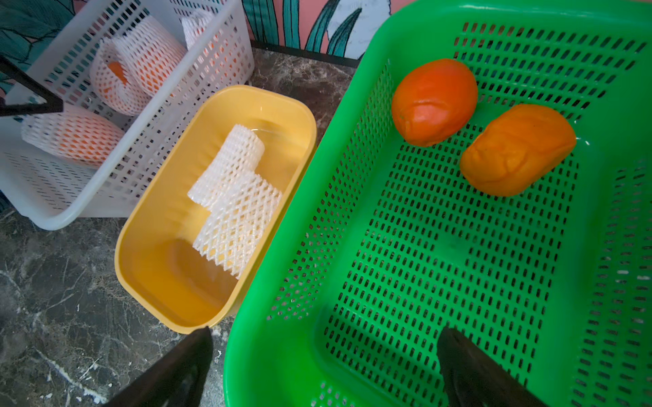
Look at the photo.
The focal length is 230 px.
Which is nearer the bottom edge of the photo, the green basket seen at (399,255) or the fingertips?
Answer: The fingertips.
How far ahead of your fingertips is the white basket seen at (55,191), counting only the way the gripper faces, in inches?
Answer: Roughly 7.7 in.
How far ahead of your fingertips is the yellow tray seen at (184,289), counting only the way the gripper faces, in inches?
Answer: Roughly 5.5 in.
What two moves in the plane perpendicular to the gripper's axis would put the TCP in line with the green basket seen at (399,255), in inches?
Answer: Right by 3.1 in, down by 2.3 in.
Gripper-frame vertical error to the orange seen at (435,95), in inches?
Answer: Up by 3.2 in.
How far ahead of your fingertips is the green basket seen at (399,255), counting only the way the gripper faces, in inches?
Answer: Roughly 5.2 in.
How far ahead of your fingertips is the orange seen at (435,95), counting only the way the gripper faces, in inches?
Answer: Roughly 6.6 in.
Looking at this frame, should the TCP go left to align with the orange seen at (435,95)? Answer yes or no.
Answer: No.
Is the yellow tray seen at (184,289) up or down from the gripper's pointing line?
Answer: Down.
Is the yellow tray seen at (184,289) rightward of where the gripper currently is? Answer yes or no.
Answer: No.
